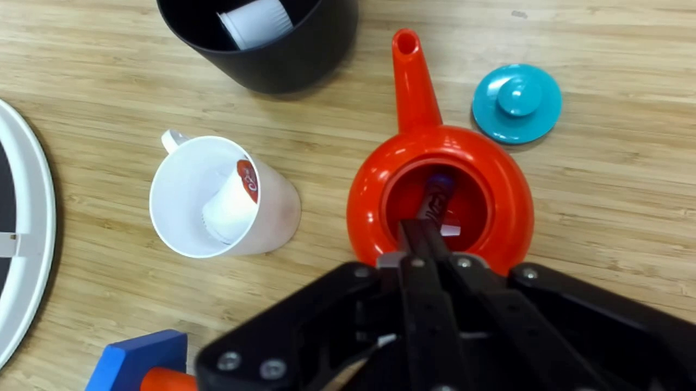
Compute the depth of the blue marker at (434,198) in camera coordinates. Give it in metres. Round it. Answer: 0.22 m
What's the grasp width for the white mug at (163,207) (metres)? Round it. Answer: 0.10 m
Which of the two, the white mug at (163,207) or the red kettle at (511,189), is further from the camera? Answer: The white mug
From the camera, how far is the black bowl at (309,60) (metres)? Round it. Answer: 0.27 m
